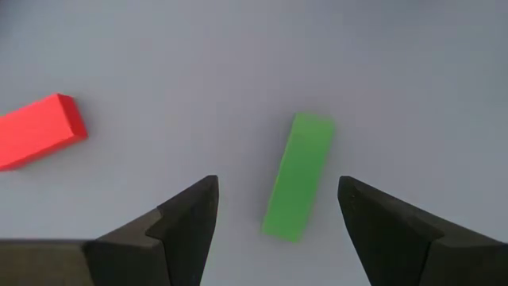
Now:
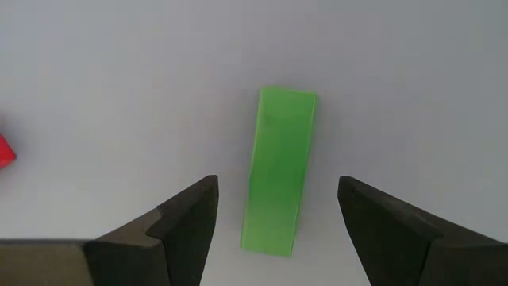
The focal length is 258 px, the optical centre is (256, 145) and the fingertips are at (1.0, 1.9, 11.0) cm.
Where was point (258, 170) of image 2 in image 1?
[285, 170]
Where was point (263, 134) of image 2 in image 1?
[291, 145]
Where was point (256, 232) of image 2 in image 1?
[276, 217]
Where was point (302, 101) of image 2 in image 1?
[323, 126]
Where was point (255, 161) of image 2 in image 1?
[283, 163]
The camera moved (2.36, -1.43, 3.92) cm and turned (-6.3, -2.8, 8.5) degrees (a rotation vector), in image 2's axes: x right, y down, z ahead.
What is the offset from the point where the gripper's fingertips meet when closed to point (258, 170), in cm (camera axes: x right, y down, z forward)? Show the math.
In image 1: (285, 170)
Lens distortion: small
Corrected for the turn = (285, 170) rotated by (6.3, 2.8, -8.5) degrees = (299, 136)
Parallax in x = 299 − 258 = 41 px
Pixels from centre = 299 − 256 = 43 px
Depth = (focal length × move right − pixels from centre × move ahead) ÷ parallax = (258 × 2.36 − 43 × 3.92) ÷ 41 = (608.88 − 168.56) ÷ 41 = 440.32 ÷ 41 = 10.7 cm
Right of the camera = (x − centre x) × depth ÷ focal length = (258 − 256) × 10.7 ÷ 258 = 0.1 cm
Down from the camera = (y − centre y) × depth ÷ focal length = (170 − 145) × 10.7 ÷ 258 = 1.0 cm
Offset = (right, down, depth) − fingertips = (0.1, 1.0, 10.7) − (1.0, 1.9, 11.0) = (-0.9, -0.9, -0.3) cm
Between the fingers? yes
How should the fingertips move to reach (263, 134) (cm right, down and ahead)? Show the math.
In image 1: (291, 145)
Lens distortion: small
Corrected for the turn = (291, 145) rotated by (6.3, 2.8, -8.5) degrees = (302, 110)
Parallax in x = 302 − 263 = 39 px
Pixels from centre = 302 − 256 = 46 px
Depth = (focal length × move right − pixels from centre × move ahead) ÷ parallax = (258 × 2.36 − 46 × 3.92) ÷ 39 = (608.88 − 180.32) ÷ 39 = 428.56 ÷ 39 = 11.0 cm
Right of the camera = (x − centre x) × depth ÷ focal length = (263 − 256) × 11.0 ÷ 258 = 0.3 cm
Down from the camera = (y − centre y) × depth ÷ focal length = (134 − 145) × 11.0 ÷ 258 = -0.5 cm
Offset = (right, down, depth) − fingertips = (0.3, -0.5, 11.0) − (1.0, 1.9, 11.0) = (-0.7, -2.4, 0.0) cm
Between the fingers? no
